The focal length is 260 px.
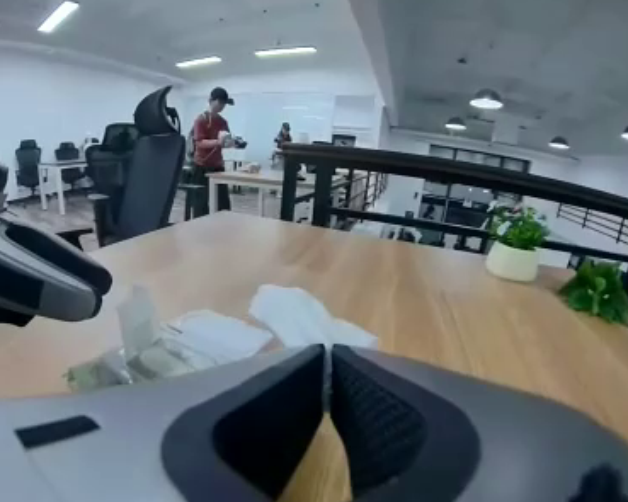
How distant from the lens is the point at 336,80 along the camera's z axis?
4709 millimetres

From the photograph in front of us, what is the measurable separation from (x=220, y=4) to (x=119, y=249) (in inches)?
203.95

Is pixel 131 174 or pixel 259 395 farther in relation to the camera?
pixel 131 174

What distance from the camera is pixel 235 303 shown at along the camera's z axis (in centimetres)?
38.2

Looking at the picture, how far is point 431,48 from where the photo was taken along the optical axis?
345.9cm

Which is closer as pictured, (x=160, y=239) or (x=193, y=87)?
(x=160, y=239)

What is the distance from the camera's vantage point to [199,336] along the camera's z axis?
0.728 ft

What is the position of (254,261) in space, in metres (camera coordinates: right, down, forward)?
(-0.123, 0.022, 0.529)

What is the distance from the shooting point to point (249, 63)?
4916 mm

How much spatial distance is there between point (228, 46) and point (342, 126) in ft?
10.72

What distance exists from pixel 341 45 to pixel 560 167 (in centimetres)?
579.1

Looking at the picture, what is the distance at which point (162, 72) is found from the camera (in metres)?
4.63

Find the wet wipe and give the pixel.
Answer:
(298, 319)

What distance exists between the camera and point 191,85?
5200mm

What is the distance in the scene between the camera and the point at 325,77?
472.2cm

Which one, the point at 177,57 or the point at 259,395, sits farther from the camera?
the point at 177,57

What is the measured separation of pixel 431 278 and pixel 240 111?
6.03 m

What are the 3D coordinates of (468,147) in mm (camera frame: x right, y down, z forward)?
(3692, -2415, 5192)
